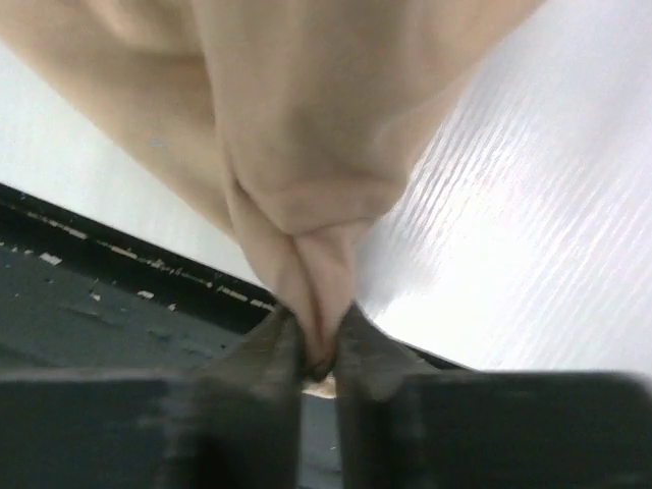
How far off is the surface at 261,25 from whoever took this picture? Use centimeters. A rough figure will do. 12 centimeters
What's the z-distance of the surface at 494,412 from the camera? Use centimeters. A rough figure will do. 3 centimeters
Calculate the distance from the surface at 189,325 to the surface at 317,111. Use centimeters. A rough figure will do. 9 centimeters
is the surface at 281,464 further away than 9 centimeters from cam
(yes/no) no
